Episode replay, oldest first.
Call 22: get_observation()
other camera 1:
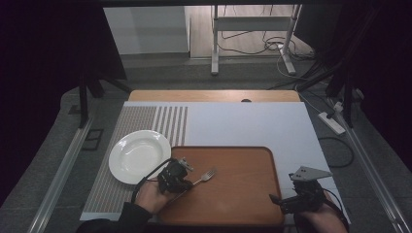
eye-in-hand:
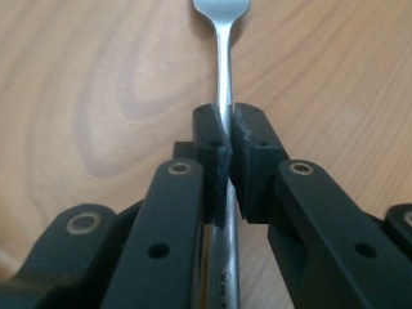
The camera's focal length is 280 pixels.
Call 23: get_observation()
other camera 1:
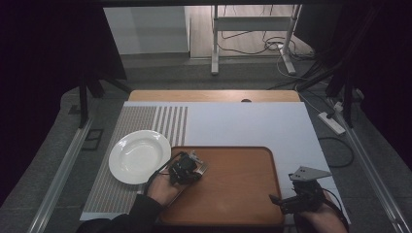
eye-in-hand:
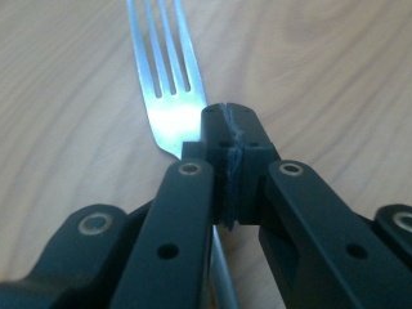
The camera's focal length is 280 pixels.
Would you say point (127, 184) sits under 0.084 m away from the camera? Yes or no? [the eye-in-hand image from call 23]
no

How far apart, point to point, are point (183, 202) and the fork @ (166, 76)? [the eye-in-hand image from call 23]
Approximately 0.063 m.

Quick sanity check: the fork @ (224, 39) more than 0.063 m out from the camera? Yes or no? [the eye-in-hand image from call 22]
yes

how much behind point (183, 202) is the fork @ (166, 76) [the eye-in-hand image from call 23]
Roughly 0.046 m.

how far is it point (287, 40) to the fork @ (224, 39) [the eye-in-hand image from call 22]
That's roughly 0.030 m.

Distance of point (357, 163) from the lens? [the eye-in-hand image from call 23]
The camera is 0.115 m from point (357, 163).

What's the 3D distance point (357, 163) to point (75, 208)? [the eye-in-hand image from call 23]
0.113 m

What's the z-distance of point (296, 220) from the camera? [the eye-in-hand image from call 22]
I'd say 0.066 m.

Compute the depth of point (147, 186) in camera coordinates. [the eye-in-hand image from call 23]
Close to 0.107 m.

